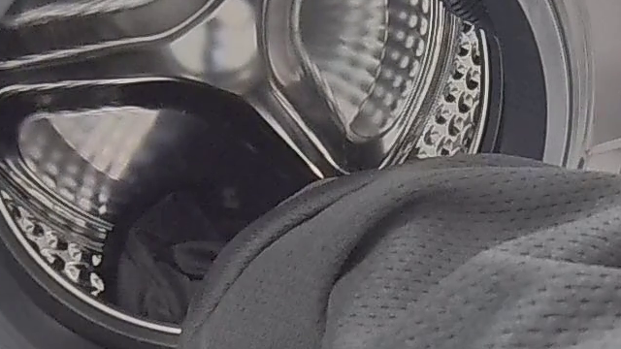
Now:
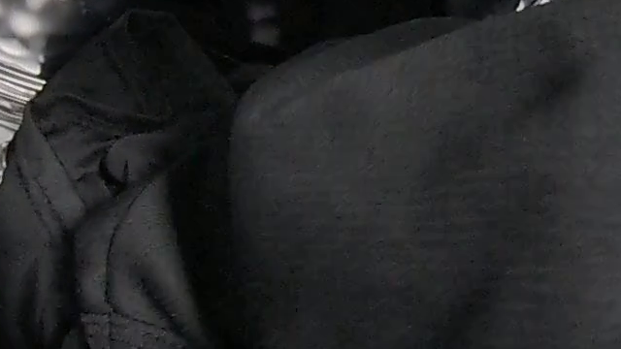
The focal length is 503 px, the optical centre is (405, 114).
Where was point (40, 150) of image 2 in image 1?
[137, 251]
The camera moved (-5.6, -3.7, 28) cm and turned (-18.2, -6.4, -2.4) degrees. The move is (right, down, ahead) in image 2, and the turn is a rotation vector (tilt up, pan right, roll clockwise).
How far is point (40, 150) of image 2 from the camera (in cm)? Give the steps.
Same point in image 1: (137, 251)
Lens distortion: too large to triangulate
Estimated depth: about 15.7 cm
